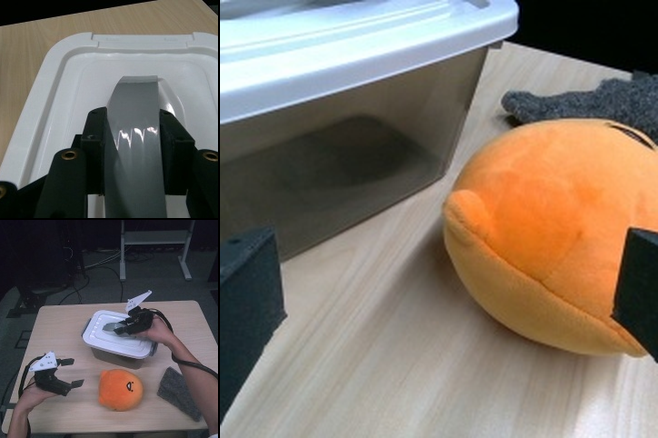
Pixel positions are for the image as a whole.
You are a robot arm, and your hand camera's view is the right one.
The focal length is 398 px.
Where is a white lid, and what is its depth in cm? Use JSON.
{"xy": [301, 55], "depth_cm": 17.2}
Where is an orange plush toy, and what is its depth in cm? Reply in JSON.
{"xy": [574, 219], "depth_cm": 17.0}
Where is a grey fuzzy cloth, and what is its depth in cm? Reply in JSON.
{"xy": [618, 97], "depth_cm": 39.9}
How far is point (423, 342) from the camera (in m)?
0.222
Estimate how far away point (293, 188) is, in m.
0.222
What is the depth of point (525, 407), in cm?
19.9
